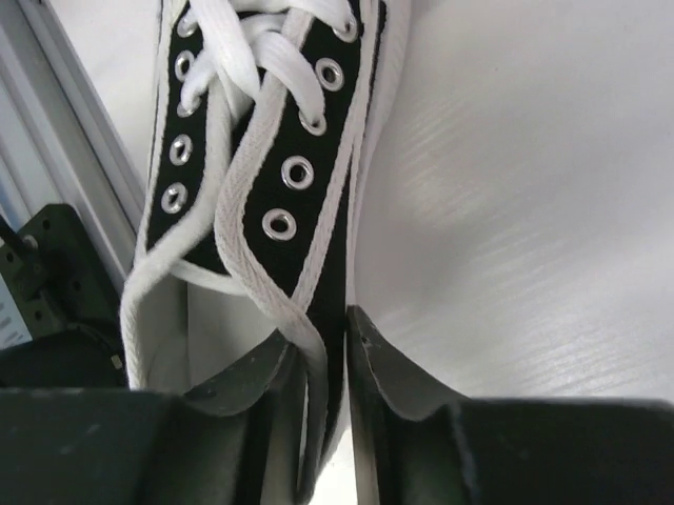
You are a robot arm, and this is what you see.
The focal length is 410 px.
What's the range from the camera to point <142, 314>?
Answer: 13.5 centimeters.
Tell me the distance from the camera to point <298, 305>.
Answer: 11.2 centimeters.
Distance, point <230, 341> to point <142, 314>?
Answer: 7.5 centimeters.
So how far away from us is point <600, 62> in this picture?
Answer: 14.0 centimeters.
Looking at this photo, what's the depth of point <165, 201>?
Answer: 12.4 centimeters.
Depth-wise, which is further back, point <230, 341> or point <180, 42>?
Answer: Point <230, 341>.
Are the camera and point <60, 449> separated by more than 5 centimeters?
Answer: No.
